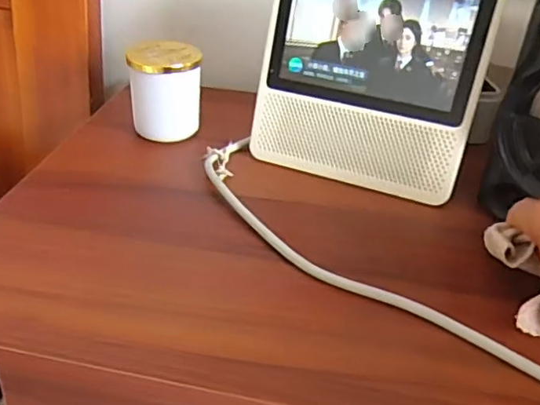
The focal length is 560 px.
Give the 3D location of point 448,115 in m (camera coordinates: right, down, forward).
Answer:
(0.148, -0.072, 0.474)

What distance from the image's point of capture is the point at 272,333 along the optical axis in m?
0.351

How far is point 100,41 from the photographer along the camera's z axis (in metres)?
0.682

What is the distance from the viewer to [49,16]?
0.632 m

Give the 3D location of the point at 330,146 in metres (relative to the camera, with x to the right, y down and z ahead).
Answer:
(0.055, -0.051, 0.517)

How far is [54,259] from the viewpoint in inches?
15.70

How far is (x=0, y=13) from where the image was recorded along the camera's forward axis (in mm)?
650

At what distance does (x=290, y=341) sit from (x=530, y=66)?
0.877 ft

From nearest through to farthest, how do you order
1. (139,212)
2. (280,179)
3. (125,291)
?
(125,291), (139,212), (280,179)

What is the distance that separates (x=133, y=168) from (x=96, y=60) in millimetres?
227

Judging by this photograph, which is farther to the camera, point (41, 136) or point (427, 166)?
point (41, 136)

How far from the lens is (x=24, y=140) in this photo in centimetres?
70.4

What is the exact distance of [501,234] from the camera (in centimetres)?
41.2

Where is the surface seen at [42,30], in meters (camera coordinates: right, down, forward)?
(-0.266, -0.202, 0.640)

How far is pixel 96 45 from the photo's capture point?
670mm

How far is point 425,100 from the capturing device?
0.479 m

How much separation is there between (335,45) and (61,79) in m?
0.348

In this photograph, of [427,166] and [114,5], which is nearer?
[427,166]

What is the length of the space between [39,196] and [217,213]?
154 millimetres

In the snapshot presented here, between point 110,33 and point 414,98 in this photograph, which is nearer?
point 414,98

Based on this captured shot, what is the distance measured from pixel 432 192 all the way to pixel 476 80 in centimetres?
9.9

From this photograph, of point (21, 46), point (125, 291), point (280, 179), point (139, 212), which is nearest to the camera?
point (125, 291)

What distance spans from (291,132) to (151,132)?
0.463 ft
